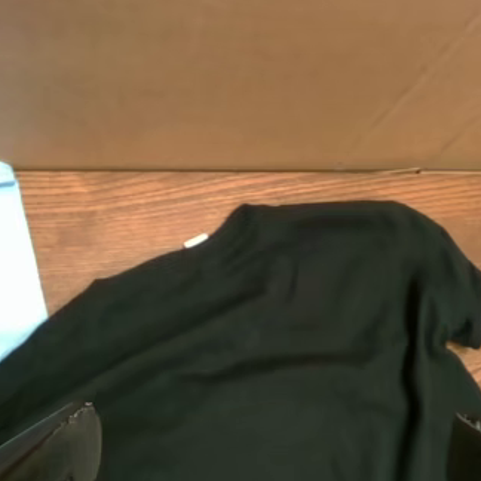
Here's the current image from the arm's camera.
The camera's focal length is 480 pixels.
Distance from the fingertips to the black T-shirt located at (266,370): 388 millimetres.
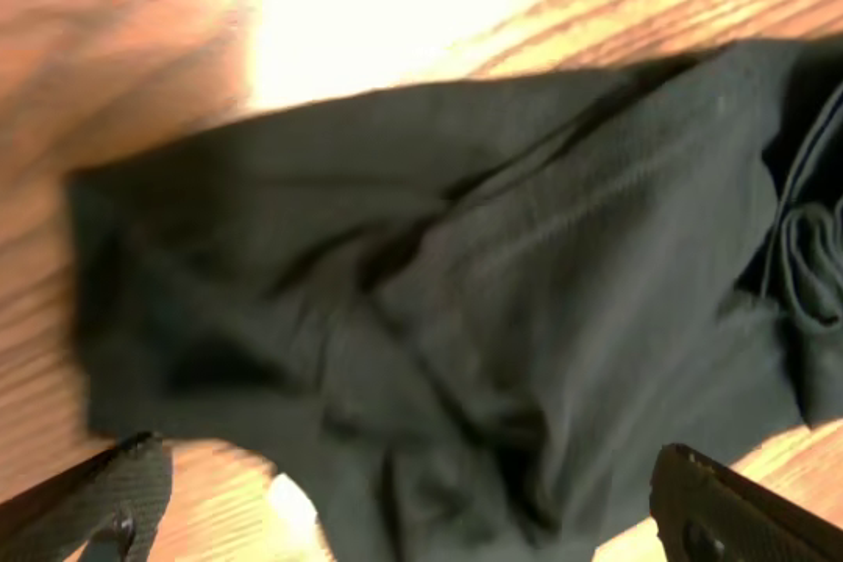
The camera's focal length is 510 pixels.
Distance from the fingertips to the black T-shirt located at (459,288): 89 millimetres.
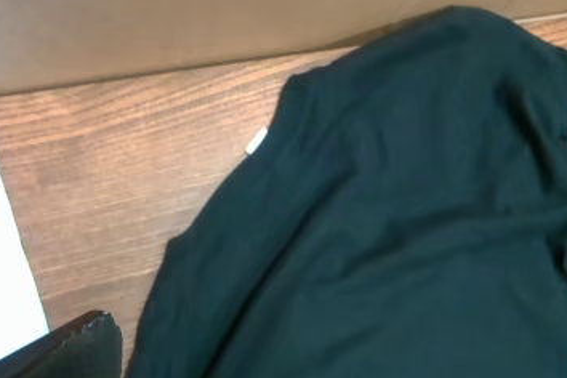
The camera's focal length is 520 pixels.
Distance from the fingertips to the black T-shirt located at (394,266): 354 millimetres.
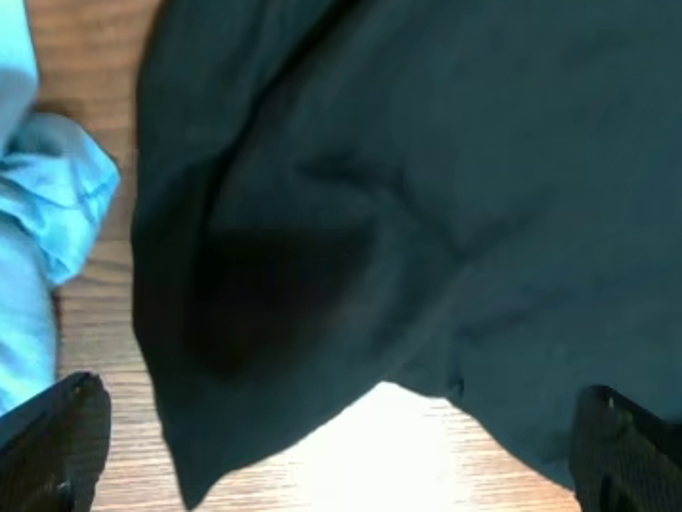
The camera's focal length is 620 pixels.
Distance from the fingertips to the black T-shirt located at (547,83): 178 millimetres.
